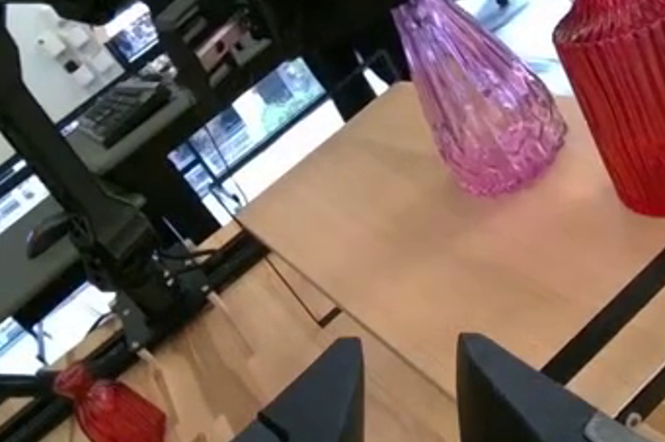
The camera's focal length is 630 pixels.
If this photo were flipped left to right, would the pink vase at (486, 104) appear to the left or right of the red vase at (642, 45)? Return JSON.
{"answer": "right"}

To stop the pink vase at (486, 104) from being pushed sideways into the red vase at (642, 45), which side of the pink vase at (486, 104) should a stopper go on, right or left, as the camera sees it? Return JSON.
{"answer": "right"}

